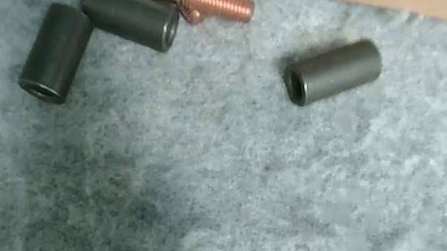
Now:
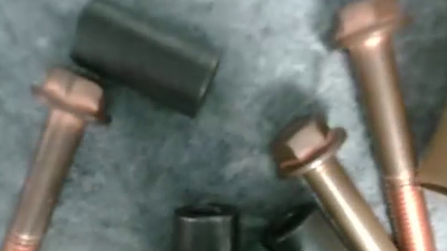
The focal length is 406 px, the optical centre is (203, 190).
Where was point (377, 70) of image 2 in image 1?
out of view
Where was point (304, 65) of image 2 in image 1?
out of view
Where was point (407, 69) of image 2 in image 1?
out of view
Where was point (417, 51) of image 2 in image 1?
out of view
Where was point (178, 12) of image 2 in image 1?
out of view
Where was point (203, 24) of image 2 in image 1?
out of view
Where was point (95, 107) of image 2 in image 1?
out of view
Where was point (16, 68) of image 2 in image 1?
out of view
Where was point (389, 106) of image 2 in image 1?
out of view
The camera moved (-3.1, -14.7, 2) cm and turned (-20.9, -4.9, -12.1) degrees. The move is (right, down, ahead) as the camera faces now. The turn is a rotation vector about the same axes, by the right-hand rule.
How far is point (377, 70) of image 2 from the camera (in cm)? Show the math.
Match in image 1: out of view, so can't triangulate
Depth by eye: about 9.6 cm
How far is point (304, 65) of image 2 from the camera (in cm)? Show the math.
Match in image 1: out of view, so can't triangulate
Depth by eye: about 10.3 cm
